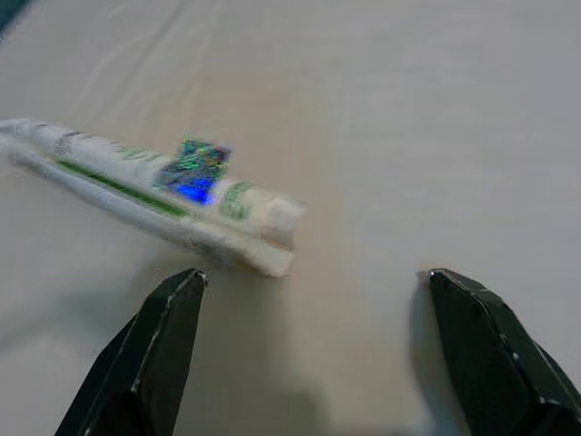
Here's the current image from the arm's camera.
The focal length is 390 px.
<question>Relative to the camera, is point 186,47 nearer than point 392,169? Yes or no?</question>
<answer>No</answer>
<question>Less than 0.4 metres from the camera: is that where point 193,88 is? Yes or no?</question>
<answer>Yes</answer>
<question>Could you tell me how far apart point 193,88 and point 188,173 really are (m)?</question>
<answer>Roughly 0.067 metres</answer>
